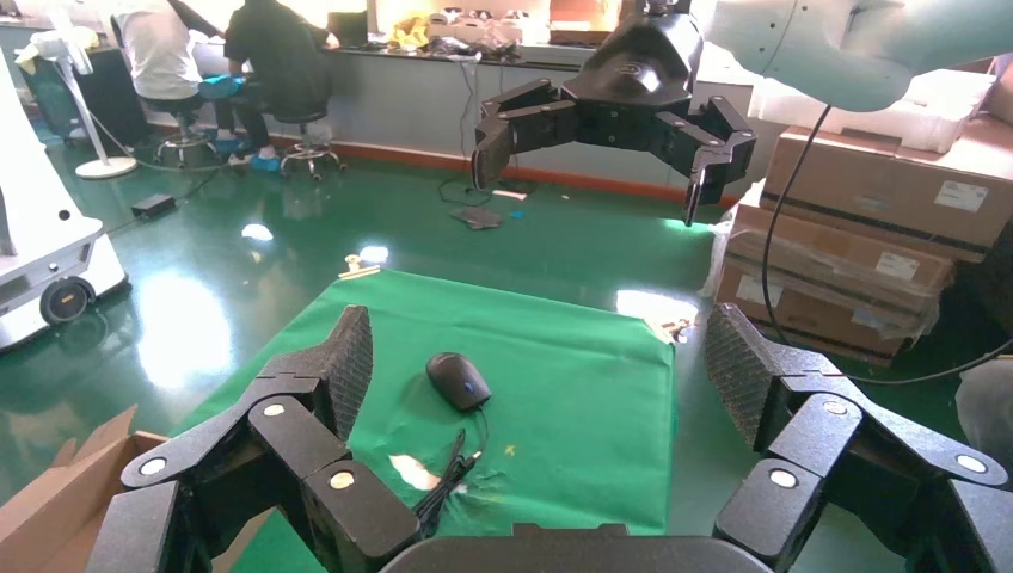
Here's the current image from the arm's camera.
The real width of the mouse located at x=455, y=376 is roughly 57 mm.
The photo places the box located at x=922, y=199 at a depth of 1466 mm.
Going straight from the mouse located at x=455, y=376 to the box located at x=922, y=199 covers 1516 mm.
